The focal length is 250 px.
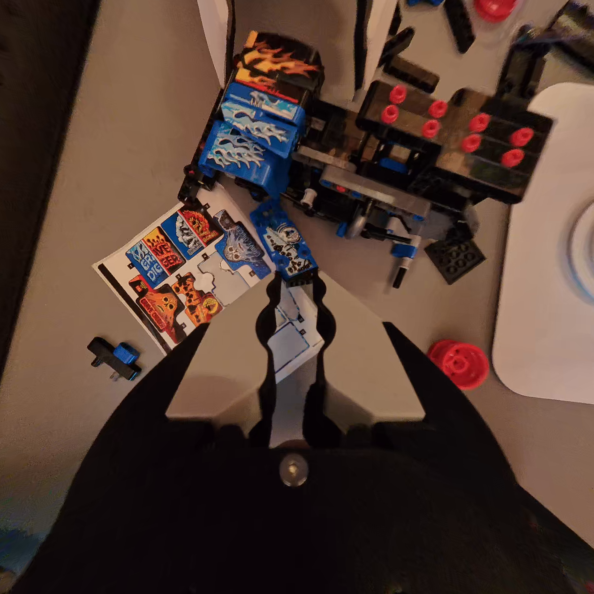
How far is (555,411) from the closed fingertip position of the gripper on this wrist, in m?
0.218

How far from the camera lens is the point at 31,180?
164mm

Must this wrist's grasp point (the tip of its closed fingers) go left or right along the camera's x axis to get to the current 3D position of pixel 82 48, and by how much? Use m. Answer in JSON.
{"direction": "left", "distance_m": 0.150}

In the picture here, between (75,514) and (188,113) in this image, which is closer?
(75,514)

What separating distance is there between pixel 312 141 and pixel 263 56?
0.141ft

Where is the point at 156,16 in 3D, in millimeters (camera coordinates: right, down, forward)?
(-99, -197, 175)

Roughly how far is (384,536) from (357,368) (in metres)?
0.039

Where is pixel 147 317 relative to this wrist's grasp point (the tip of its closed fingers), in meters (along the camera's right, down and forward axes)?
(-0.107, 0.029, 0.026)

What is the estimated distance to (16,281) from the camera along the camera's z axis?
0.169 m

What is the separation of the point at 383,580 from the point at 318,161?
139 mm

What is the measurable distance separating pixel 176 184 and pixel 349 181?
0.127 metres

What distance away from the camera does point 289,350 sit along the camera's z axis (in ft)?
0.593

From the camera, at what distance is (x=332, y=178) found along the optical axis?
121mm

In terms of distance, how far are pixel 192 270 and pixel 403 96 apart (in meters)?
0.153

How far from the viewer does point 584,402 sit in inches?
7.15

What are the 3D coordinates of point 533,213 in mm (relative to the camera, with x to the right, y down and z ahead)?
(171, -60, 180)

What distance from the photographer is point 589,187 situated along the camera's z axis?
180 millimetres

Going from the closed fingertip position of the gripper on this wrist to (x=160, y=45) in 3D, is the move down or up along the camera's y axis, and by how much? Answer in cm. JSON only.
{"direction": "up", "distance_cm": 16.3}

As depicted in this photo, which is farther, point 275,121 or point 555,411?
point 555,411

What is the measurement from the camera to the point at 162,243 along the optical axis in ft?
0.582

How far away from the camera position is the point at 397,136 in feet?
0.326

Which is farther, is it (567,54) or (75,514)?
(567,54)

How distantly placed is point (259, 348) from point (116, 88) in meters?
0.221

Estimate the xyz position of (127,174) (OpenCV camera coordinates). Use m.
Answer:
(-0.120, -0.086, 0.177)

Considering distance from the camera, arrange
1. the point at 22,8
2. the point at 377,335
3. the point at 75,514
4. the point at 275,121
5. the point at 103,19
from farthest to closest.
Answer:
1. the point at 103,19
2. the point at 22,8
3. the point at 275,121
4. the point at 377,335
5. the point at 75,514

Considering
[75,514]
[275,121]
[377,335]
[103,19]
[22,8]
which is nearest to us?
[75,514]

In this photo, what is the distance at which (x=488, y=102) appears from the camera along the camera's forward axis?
0.094 m
